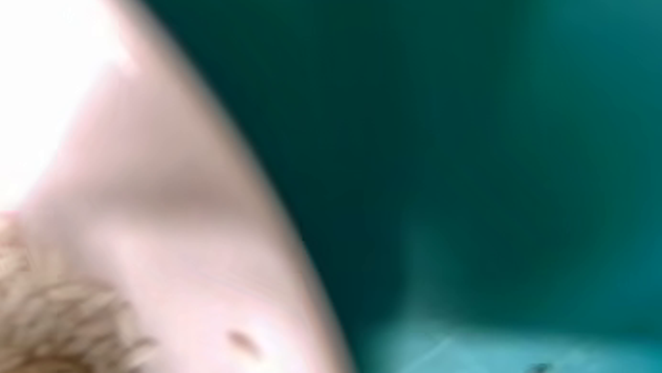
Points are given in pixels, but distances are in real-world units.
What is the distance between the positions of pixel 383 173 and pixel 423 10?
0.065ft

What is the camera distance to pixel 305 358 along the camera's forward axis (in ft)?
0.282

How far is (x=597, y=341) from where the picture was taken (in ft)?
0.264

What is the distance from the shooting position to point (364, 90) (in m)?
0.074

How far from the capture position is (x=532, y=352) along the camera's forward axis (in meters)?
0.083

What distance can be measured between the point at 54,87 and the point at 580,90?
0.060 metres

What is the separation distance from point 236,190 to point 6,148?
1.08 inches

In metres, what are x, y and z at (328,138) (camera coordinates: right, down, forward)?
(0.000, -0.006, 0.077)

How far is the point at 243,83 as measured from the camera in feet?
0.253

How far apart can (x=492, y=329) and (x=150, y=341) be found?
0.157 feet

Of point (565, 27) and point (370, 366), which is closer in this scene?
point (565, 27)

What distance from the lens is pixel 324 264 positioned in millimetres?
84

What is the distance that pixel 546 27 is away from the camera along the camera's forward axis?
0.222ft

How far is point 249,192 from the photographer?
3.09 inches

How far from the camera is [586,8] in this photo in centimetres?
6.6

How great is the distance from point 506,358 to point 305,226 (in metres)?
0.034

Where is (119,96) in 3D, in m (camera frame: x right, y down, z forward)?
(-0.024, -0.010, 0.077)

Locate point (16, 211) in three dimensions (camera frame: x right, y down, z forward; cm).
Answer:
(-3.9, 0.3, 8.4)

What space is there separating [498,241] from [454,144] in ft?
0.047
